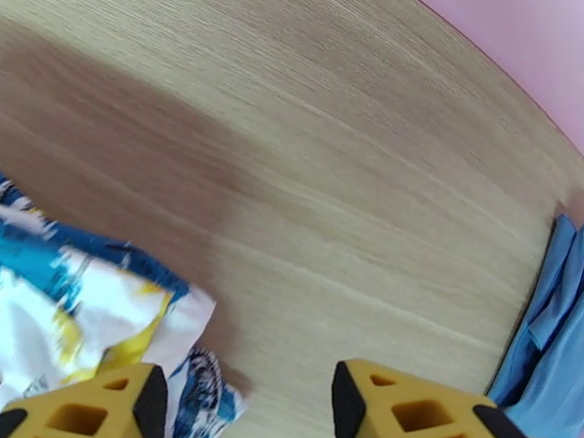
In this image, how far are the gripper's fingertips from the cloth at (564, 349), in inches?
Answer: 11.6
